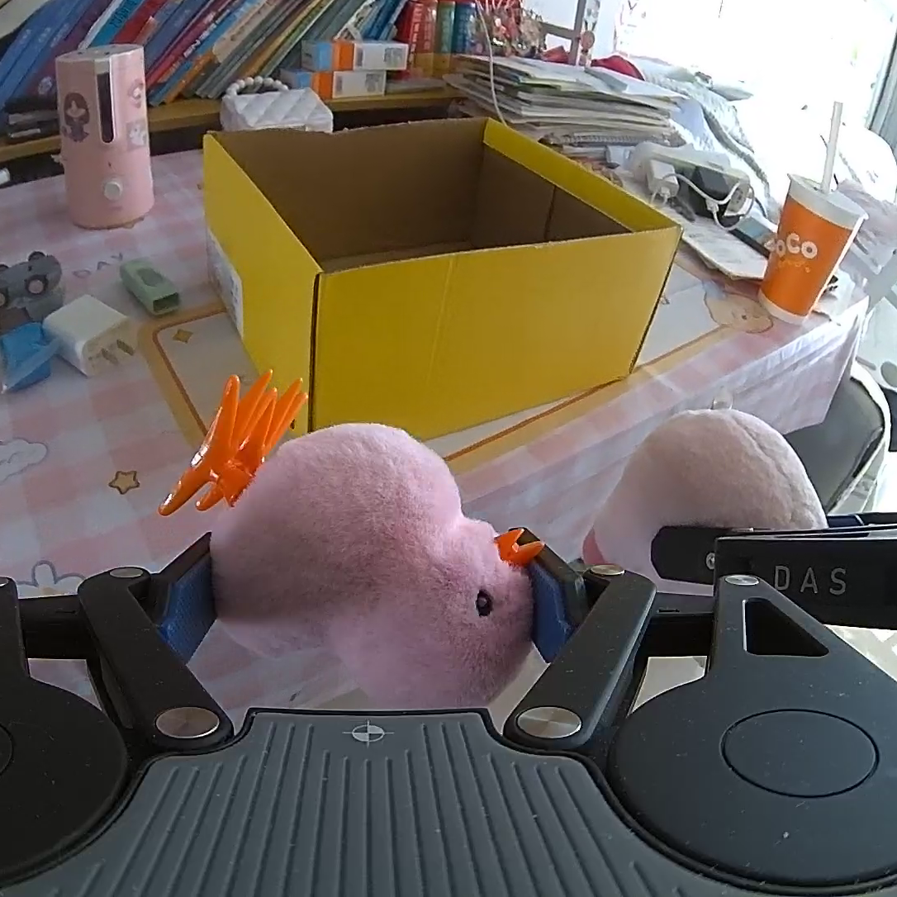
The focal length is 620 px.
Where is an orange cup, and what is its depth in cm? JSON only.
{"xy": [811, 253], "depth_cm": 46.2}
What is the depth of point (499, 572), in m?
0.114
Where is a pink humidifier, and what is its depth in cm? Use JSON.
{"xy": [105, 138], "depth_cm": 46.5}
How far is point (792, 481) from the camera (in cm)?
17.6
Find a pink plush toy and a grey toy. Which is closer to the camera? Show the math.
Pink plush toy: pixel (361, 534), depth: about 11.0 cm
Grey toy: pixel (22, 295), depth: about 36.6 cm
Compare the depths: 11.0 < 36.6
Answer: pink plush toy
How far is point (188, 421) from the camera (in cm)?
34.3
